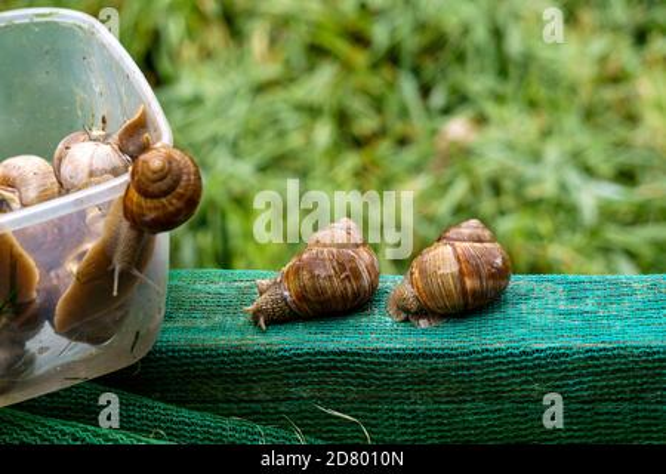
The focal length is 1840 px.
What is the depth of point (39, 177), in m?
0.723
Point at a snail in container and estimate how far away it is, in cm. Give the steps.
Location: (128, 245)
Opposite edges: (71, 339), (182, 153)
Size in pixels = √((182 - 71)² + (339 - 153)²) = 217 px
Real size ≈ 7.8 cm
Depth = focal length × real size / size in pixels = 1840 × 7.8 / 217 = 66.1 cm
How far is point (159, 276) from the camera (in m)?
0.692
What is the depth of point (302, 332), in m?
0.734
